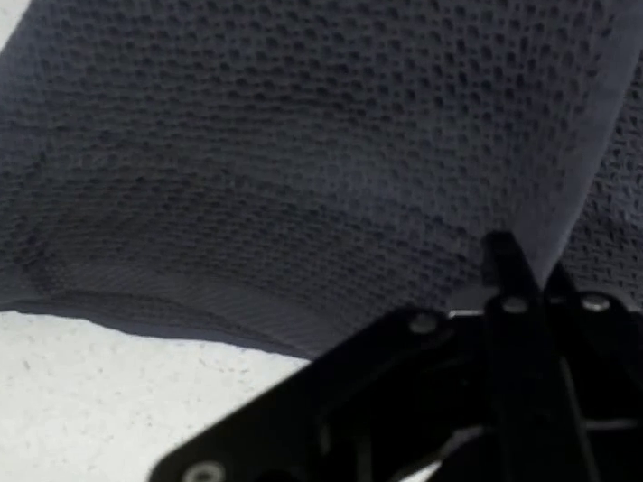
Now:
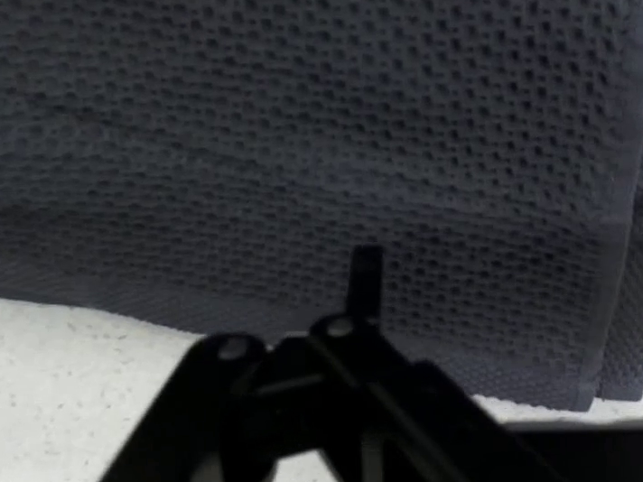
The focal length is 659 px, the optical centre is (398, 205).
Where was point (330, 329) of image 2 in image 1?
on the gripper
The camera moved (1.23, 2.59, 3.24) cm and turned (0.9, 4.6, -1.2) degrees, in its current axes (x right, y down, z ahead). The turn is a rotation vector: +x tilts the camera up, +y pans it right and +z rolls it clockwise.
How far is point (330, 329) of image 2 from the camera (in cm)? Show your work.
Match in image 1: it moves with the camera, so can't triangulate
Estimated depth ≈ 12.0 cm
